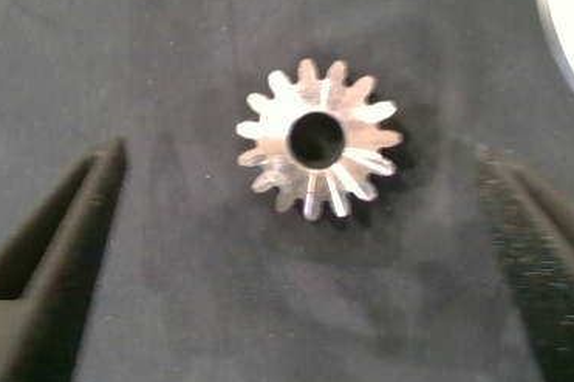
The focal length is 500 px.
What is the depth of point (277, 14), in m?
0.15
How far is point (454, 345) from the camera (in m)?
0.16
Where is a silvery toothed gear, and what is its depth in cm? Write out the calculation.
Location: (341, 132)
Endpoints: (256, 142), (398, 134)
Span in pixels = √((398 − 256)² + (142 − 134)²) = 142 px
Real span ≈ 4.0 cm
Distance from the camera = focal length × real span ÷ span in pixels = 500 × 4.0 ÷ 142 = 14.1 cm
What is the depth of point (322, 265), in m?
0.16
